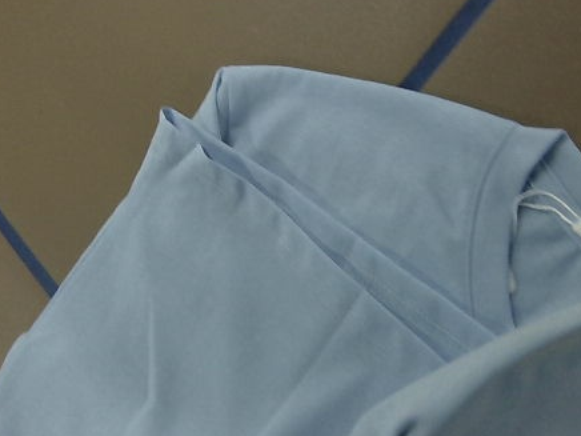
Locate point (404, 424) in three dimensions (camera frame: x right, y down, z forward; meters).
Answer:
(0.035, 0.064, 0.194)

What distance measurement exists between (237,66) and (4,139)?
17.9 cm

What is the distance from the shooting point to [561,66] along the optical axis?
0.263 metres

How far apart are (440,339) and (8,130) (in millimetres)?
299

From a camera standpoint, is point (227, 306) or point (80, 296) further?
point (80, 296)

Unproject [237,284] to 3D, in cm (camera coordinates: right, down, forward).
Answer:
(-2.7, 3.5, 32.2)

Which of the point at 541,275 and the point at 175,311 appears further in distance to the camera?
the point at 175,311

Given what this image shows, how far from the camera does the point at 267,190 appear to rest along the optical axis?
1.028 ft

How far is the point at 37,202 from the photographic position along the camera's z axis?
0.384 metres

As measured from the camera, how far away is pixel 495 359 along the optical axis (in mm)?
233

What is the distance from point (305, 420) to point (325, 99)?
0.156 metres

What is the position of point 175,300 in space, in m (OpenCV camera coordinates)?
(-0.063, 0.045, 0.337)

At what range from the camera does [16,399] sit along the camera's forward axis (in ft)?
1.251

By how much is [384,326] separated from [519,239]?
7.2 cm

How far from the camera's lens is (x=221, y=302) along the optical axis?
0.325m

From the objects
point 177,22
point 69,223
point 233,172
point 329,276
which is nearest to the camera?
point 329,276

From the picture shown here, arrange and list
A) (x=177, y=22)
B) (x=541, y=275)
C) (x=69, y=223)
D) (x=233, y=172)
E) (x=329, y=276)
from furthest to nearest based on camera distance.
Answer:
(x=69, y=223), (x=177, y=22), (x=233, y=172), (x=329, y=276), (x=541, y=275)

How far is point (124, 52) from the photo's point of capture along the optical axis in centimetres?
36.0

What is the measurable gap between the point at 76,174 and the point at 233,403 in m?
0.166

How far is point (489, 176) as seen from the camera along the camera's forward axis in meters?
0.272

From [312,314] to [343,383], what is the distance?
0.035 meters

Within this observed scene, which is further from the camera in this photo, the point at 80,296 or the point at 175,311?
the point at 80,296

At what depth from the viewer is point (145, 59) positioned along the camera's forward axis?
1.156 feet
